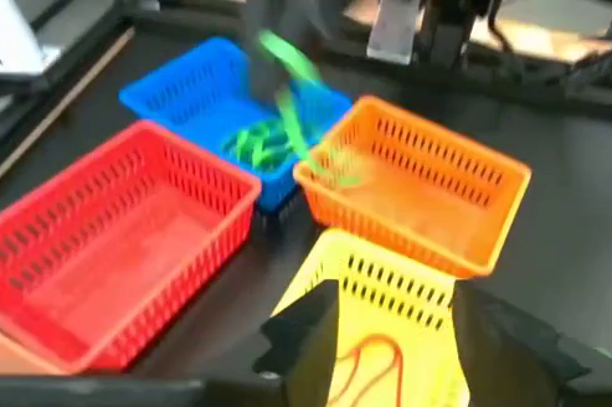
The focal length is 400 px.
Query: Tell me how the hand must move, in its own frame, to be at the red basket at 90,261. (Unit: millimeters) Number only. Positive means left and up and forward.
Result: [206, -65, 163]
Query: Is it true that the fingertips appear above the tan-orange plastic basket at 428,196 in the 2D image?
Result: Nope.
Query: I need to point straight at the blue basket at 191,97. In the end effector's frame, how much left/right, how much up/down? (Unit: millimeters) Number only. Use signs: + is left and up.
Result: [169, 43]
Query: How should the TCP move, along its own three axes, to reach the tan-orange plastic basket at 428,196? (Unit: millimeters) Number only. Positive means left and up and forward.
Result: [-48, -41, 250]
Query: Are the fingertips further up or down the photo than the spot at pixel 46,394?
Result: Up.
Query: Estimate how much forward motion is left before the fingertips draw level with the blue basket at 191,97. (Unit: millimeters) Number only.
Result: 292
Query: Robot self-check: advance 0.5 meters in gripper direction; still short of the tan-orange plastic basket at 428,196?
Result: Nope.
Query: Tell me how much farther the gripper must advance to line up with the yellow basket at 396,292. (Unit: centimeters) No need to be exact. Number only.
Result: 14
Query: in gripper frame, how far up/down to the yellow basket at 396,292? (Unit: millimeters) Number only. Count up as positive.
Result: -78
